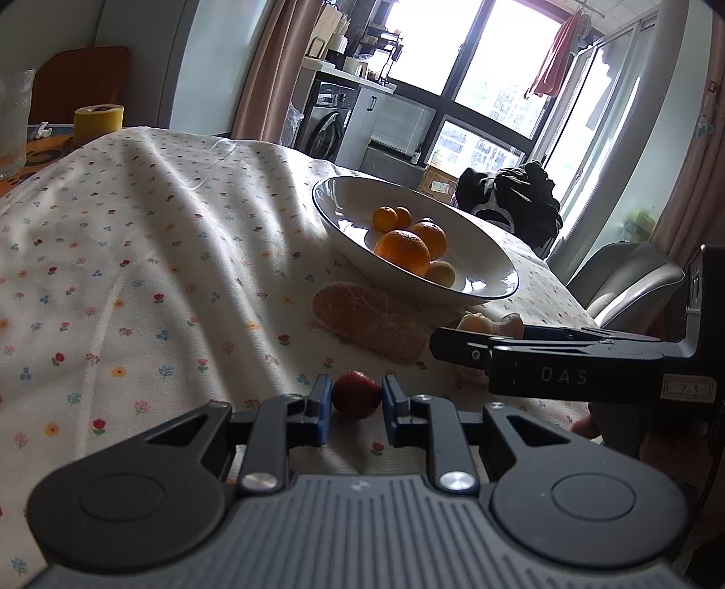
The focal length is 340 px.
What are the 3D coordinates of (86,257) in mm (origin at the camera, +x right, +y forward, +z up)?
(-186, 174, 31)

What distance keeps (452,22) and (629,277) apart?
2.47m

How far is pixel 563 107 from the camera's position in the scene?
1.76 m

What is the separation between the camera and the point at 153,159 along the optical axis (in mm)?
290

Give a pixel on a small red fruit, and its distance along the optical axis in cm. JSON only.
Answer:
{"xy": [357, 393], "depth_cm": 14.0}

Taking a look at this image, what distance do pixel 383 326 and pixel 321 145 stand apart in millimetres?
1855

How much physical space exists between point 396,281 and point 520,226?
43.21 inches

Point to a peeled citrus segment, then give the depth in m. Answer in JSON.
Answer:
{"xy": [492, 324], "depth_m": 0.207}

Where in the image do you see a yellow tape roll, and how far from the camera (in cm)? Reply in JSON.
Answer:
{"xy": [98, 122], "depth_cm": 30.4}

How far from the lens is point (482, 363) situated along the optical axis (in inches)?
6.13

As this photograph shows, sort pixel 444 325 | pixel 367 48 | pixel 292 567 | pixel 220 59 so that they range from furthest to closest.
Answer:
pixel 367 48 > pixel 220 59 > pixel 444 325 > pixel 292 567

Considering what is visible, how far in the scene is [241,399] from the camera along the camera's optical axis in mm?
147

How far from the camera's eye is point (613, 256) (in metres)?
0.99

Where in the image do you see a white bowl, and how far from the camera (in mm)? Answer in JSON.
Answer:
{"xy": [344, 203], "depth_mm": 325}

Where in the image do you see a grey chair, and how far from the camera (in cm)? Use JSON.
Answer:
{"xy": [635, 277], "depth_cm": 86.1}

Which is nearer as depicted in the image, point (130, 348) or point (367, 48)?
point (130, 348)

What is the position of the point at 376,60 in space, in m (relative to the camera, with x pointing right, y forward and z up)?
(0.155, 2.270, 2.011)

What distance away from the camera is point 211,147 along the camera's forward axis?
41.3cm

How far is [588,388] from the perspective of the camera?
0.367 ft

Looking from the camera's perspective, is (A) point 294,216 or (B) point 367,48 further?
(B) point 367,48

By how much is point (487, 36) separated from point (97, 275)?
3.00m

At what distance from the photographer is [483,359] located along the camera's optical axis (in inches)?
6.09
